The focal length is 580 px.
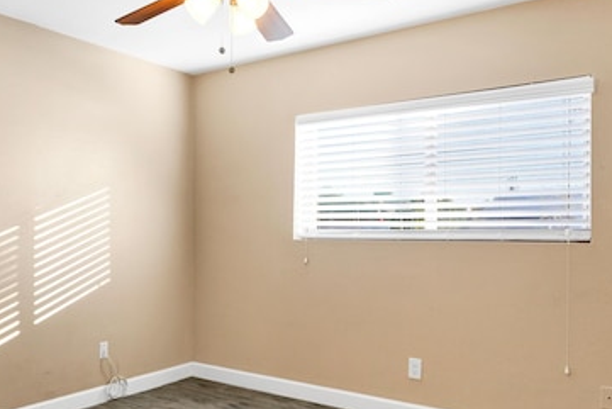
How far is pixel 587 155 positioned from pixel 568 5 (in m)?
0.79

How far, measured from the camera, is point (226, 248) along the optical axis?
4.47 meters

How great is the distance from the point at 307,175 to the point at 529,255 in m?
1.56

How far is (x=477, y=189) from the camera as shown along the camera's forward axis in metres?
3.48

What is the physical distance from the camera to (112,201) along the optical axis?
3.97 m

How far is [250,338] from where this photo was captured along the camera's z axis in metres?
4.31

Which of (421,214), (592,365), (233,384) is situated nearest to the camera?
(592,365)

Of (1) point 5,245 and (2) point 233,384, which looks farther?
(2) point 233,384

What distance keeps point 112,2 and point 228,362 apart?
2668 millimetres

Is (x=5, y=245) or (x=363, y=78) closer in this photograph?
(x=5, y=245)

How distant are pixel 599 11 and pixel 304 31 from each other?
1599mm

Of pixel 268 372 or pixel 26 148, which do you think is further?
pixel 268 372

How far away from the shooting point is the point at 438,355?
3.55m

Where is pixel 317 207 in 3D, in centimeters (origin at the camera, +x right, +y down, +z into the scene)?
(7, 3, 410)

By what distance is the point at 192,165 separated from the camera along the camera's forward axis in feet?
15.3

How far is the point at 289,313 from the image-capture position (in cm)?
413

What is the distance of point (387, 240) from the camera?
3762 millimetres

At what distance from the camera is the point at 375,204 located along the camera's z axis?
3841 millimetres

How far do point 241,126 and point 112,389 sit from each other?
2.12 meters

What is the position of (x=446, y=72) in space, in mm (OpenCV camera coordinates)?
(819, -776, 3587)

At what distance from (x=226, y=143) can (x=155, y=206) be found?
0.73m

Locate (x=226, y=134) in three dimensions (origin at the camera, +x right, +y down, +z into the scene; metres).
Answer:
(-0.63, -0.54, 4.52)

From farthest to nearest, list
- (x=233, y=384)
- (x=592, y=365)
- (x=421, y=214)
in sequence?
(x=233, y=384)
(x=421, y=214)
(x=592, y=365)
